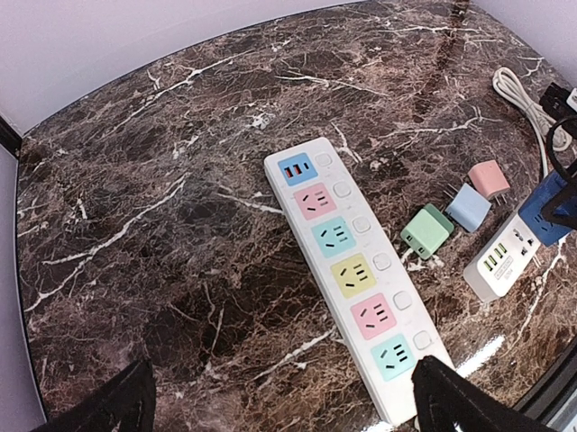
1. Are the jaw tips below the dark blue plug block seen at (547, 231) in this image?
yes
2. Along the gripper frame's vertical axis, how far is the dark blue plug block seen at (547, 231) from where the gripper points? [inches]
1.2 in down
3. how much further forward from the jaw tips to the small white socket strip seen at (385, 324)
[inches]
about 5.1 in
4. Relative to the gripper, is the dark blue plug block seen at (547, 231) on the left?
no
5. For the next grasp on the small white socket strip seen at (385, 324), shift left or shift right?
right
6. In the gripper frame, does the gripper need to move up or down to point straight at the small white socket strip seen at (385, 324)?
down
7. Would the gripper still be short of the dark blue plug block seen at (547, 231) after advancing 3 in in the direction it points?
yes
